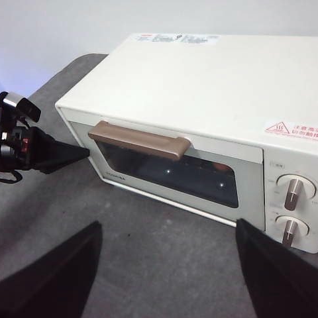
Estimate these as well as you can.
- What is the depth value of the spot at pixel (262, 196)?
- 0.339 m
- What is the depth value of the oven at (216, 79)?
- 0.367 m
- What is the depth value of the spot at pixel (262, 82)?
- 0.339 m
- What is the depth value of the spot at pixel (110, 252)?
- 0.474 m
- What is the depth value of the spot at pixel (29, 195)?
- 0.611 m
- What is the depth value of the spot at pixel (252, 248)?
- 0.100 m
